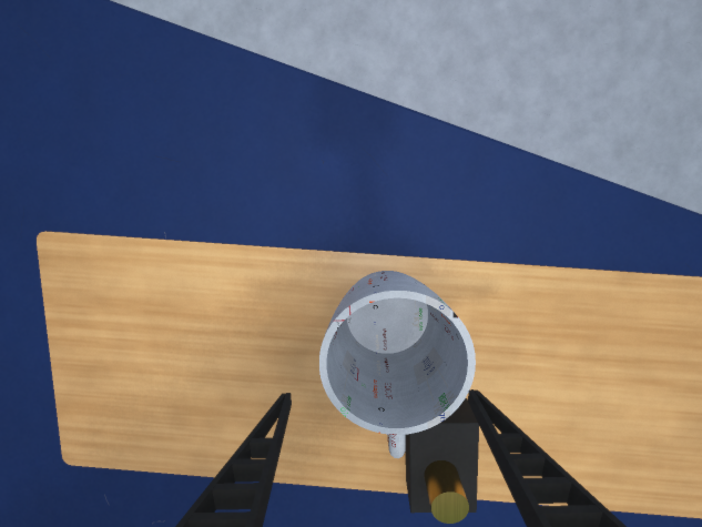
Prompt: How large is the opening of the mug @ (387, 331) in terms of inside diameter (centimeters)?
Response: 7.4

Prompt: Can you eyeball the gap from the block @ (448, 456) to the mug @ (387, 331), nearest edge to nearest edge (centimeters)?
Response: 0.7

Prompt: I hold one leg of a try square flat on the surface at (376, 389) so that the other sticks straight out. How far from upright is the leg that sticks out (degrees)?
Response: 86

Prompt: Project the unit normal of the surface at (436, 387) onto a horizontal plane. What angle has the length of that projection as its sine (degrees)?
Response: 88

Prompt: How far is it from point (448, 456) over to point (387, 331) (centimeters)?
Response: 10.0

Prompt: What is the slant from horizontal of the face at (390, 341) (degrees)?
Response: 0

